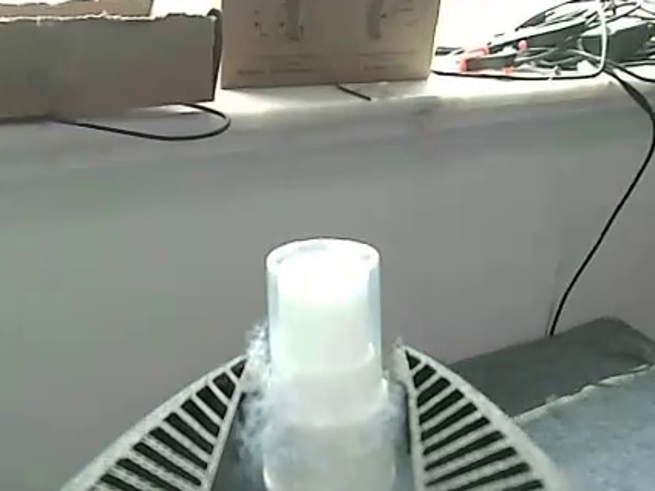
Behind the spot at (128, 411), at a greater camera distance, sits the spot at (640, 294), by 0.322 m.
Looking at the spot at (113, 426) and the spot at (414, 368), what sits nearer the lens is the spot at (414, 368).
From where the picture was taken, the spot at (572, 107) is about 0.628 m away.
Relative to the camera, the spot at (638, 105) is deeper than the spot at (323, 124) by 0.195 m.
Between the spot at (572, 107) and the spot at (414, 368), the distance is 0.555 m.
Between the spot at (128, 411) and the spot at (638, 105), the distance is 0.541 m.
